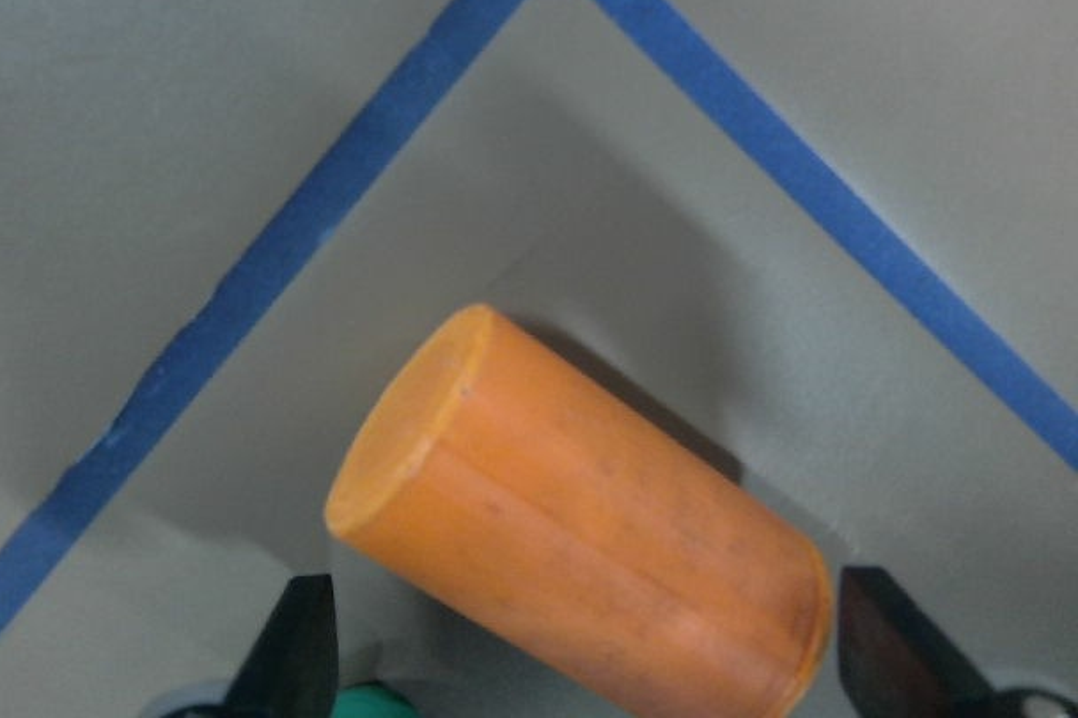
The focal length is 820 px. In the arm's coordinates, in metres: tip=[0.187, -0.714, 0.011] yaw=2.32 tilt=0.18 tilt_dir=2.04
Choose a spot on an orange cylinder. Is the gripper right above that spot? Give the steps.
Orange cylinder: pixel (500, 483)
Going straight down, the gripper lands at: (579, 590)
Error right in the image ≈ -0.019 m
Error up in the image ≈ 0.034 m
Image right, in the arm's axes = (cos(yaw), sin(yaw)) = (cos(2.32), sin(2.32)) = (-0.681, 0.732)
Image up, in the arm's axes = (-sin(yaw), cos(yaw)) = (-0.732, -0.681)
Move = error right × image right + error up × image up = -0.019 × (-0.681, 0.732) + 0.034 × (-0.732, -0.681) = (-0.012, -0.037) m
New position = tip + move = (0.187, -0.714) + (-0.012, -0.037) = (0.175, -0.751) m
Distance to move = √((-0.012)² + (-0.037)²) = 0.039 m
Lined up (within 0.02 m)? 0.039 ≥ 0.02, so no
